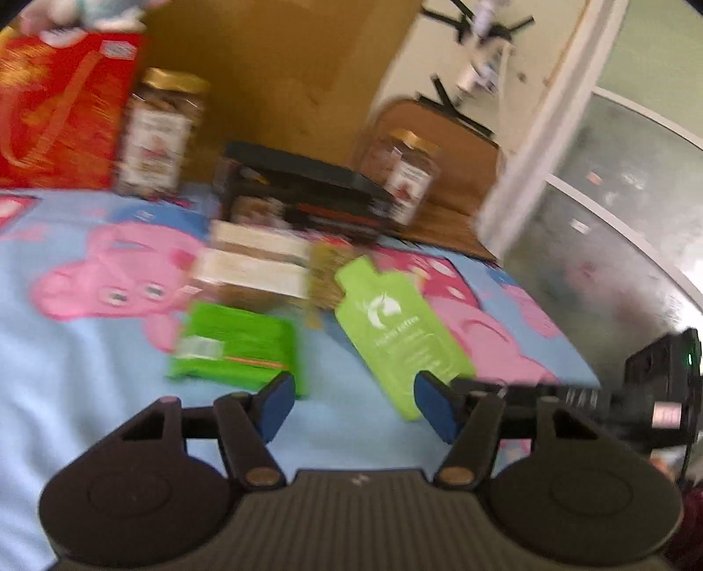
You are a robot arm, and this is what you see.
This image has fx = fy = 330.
* **depth of the spot at 164,377:** 6.4 inches
* **depth of the spot at 421,153:** 19.1 inches
* **depth of the spot at 605,506:** 1.6 inches
* **depth of the spot at 313,554:** 1.6 inches
* **depth of the spot at 516,134:** 25.8 inches
* **depth of the spot at 383,442:** 7.7 inches
* **the spot at 244,49–the spot at 383,442 distance:** 20.5 inches
* **camera depth of the spot at 244,49:** 13.9 inches
